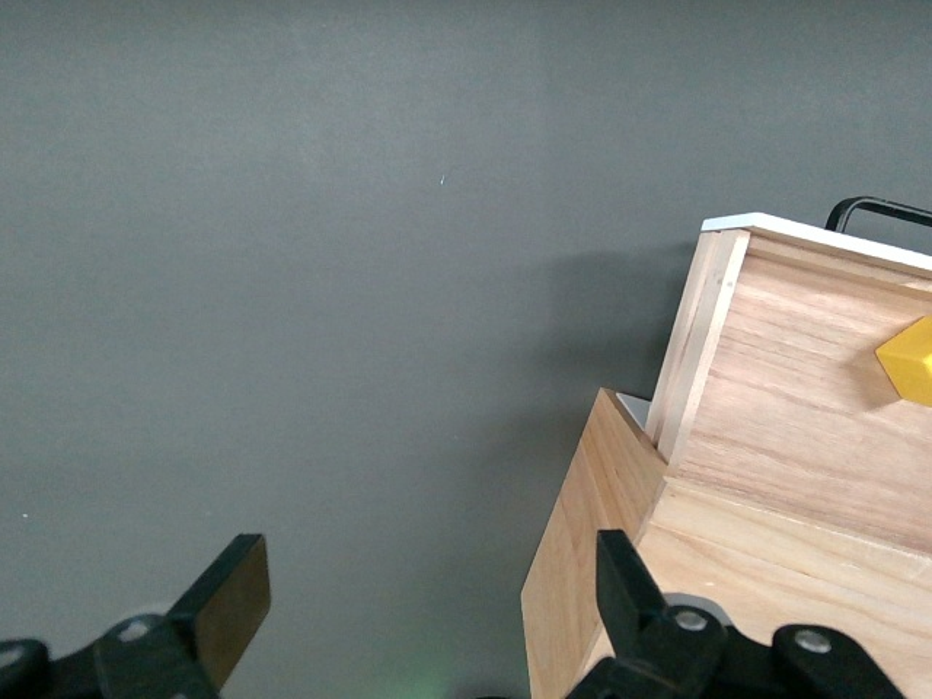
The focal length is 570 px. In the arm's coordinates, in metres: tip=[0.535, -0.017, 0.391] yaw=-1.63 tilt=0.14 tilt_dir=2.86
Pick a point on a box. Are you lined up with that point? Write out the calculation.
Box: at (583, 567)
Spot straight below the gripper: (472, 328)
Offset right in the image ≈ 0.092 m
Offset up in the image ≈ -0.176 m
Image right, in the arm's axes = (cos(yaw), sin(yaw)) = (cos(-1.63), sin(-1.63)) = (-0.059, -0.998)
Image up, in the arm's axes = (-sin(yaw), cos(yaw)) = (0.998, -0.059)
Move = offset right × image right + offset up × image up = 0.092 × (-0.059, -0.998) + (-0.176) × (0.998, -0.059) = (-0.181, -0.081) m
Goal = tip + move = (0.535, -0.017) + (-0.181, -0.081) = (0.354, -0.098) m
Distance to move = √((-0.181)² + (-0.081)²) = 0.198 m
Lined up (within 0.02 m)? 0.198 ≥ 0.02, so no
